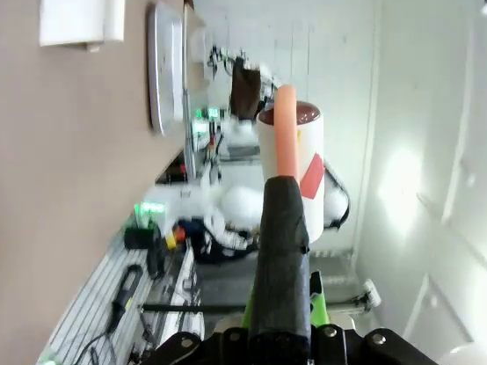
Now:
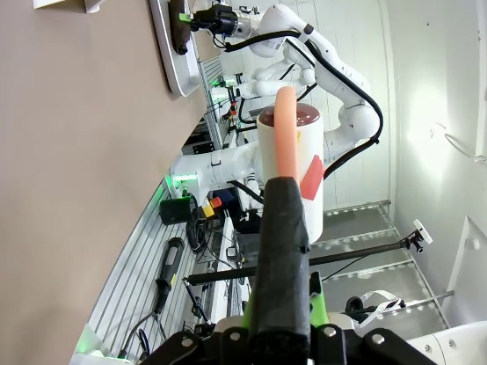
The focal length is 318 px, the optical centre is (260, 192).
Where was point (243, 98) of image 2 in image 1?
[223, 135]
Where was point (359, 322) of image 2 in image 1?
out of view
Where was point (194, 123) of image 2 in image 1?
[170, 159]
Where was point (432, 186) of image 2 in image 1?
[396, 241]
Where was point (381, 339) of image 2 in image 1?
on the gripper
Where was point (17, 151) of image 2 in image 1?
[9, 182]
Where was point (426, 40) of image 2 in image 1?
[410, 101]
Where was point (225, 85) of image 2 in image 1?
[208, 118]
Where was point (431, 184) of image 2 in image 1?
[395, 240]
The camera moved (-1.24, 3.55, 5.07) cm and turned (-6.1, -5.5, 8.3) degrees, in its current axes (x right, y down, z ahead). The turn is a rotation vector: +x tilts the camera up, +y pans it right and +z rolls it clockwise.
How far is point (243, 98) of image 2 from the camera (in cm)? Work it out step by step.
Same point in image 1: (223, 135)
Lens distortion: small
Without the rotation = (223, 135) rotated by (6.1, 5.5, -8.3) degrees = (243, 104)
Disparity in y = 104 − 98 = 6 px, too small to triangulate
Depth by eye ≈ 242.3 cm
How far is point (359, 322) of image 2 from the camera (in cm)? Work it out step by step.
Same point in image 1: out of view, so can't triangulate
Depth by eye ≈ 146.4 cm
